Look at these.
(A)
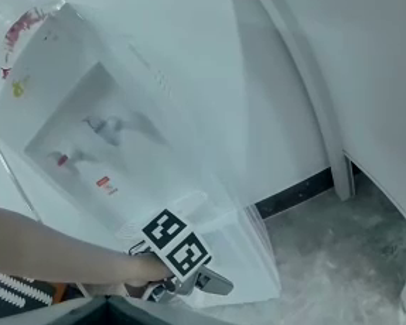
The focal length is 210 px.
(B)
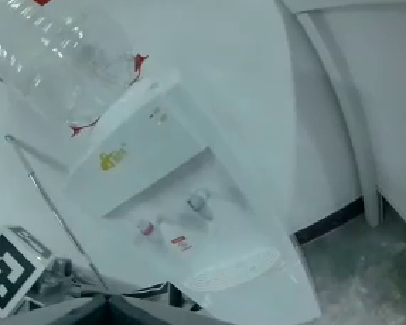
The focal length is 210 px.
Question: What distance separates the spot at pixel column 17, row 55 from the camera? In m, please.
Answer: About 0.275 meters.

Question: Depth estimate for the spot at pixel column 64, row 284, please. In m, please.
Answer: Maybe 0.166 meters.

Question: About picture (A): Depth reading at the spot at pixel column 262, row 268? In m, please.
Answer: Looks like 0.559 meters.

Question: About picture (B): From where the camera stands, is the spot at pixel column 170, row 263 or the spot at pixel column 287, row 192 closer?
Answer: The spot at pixel column 170, row 263 is closest.

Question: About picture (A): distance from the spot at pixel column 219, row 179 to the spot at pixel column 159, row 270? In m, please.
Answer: Close to 0.188 meters.

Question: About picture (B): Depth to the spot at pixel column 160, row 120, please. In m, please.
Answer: I'd estimate 0.294 meters.

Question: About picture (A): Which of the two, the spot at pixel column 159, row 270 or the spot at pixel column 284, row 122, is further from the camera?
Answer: The spot at pixel column 284, row 122, by depth.

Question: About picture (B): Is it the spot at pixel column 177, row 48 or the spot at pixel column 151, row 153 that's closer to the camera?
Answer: The spot at pixel column 151, row 153 is nearer.

